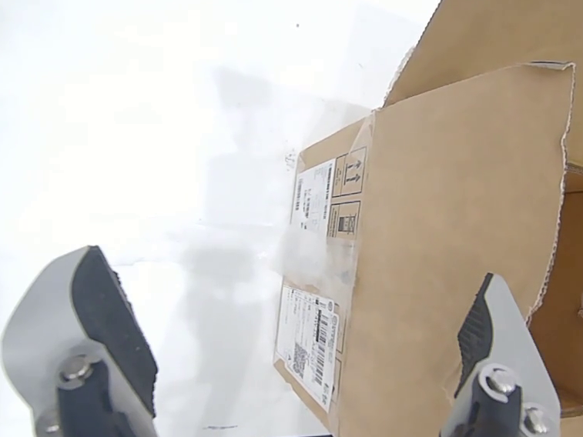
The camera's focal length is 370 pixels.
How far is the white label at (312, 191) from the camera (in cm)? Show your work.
Real span ≈ 6.0 cm
Edge pixels: (308, 230), (316, 166)
Apparent span = √((316 - 308)² + (230 - 166)²) = 64 px
Depth = focal length × real span / apparent span = 370 × 6.0 / 64 = 34.7 cm
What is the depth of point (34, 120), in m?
0.311
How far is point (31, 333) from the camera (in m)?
0.084
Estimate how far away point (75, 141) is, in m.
0.324
